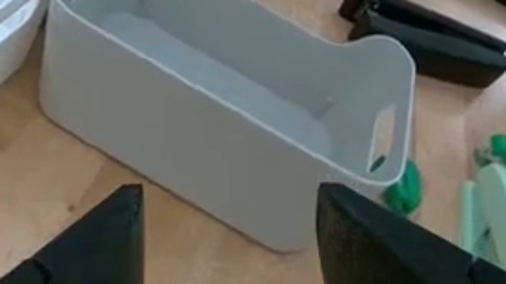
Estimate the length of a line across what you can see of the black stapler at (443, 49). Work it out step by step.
Real size ≈ 15.7 cm
Edge pixels: (340, 6), (501, 74)
Apparent size = √((501 - 340)² + (74 - 6)²) = 175 px
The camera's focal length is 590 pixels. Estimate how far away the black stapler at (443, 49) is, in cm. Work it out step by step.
Distance = focal length × real size / apparent size = 590 × 15.7 / 175 = 52.9 cm
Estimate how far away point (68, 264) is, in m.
0.073
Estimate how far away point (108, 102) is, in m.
0.301
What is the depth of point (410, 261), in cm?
7.3
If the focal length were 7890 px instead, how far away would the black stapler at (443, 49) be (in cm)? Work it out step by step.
Distance = focal length × real size / apparent size = 7890 × 15.7 / 175 = 707.8 cm
